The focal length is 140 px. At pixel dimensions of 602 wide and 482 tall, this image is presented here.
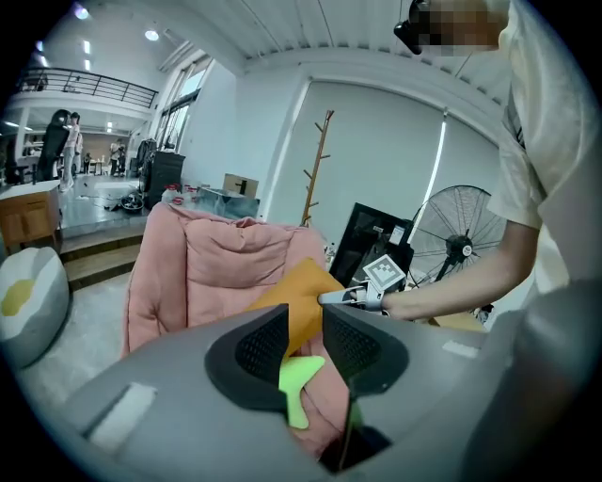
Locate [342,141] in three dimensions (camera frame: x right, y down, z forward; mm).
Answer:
(440, -1058, 1365)

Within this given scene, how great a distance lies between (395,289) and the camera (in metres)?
0.26

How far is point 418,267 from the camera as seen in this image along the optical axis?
55.12 inches

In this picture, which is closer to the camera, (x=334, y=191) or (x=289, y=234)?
(x=289, y=234)

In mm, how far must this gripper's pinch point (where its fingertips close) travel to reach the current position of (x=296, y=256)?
437

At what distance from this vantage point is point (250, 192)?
1.57m

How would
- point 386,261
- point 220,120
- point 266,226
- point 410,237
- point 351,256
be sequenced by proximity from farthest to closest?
point 220,120 > point 410,237 > point 351,256 > point 266,226 > point 386,261

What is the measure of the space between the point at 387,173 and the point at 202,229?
164.2cm

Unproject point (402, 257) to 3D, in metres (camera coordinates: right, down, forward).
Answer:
(1.024, 0.210, 1.286)

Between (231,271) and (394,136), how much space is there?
1868mm

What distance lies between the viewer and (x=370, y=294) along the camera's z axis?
10.07 inches

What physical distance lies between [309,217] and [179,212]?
85.1cm

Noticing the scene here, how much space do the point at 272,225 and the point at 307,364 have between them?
484 mm

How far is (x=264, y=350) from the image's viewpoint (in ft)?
0.26

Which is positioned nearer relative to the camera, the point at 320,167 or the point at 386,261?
the point at 386,261

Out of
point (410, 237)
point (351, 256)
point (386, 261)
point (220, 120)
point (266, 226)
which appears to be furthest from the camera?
point (220, 120)

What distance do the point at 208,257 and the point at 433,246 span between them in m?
2.02

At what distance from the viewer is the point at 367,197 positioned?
1.41m

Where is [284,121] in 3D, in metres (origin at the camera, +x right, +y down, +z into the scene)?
(-0.211, -1.318, 1.350)

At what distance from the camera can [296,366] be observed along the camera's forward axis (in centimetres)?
32.0

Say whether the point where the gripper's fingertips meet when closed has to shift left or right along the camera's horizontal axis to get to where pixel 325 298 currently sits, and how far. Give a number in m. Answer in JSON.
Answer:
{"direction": "right", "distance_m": 0.043}

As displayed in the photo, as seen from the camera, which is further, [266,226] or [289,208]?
[289,208]

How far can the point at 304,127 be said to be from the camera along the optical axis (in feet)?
4.79

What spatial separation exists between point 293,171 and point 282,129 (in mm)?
513

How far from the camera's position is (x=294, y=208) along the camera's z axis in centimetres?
167.2

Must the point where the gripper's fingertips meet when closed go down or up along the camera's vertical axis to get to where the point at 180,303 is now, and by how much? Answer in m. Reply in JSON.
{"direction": "down", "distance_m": 0.139}

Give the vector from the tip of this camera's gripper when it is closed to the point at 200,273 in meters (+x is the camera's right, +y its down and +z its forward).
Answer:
(-0.331, 0.062, 0.275)
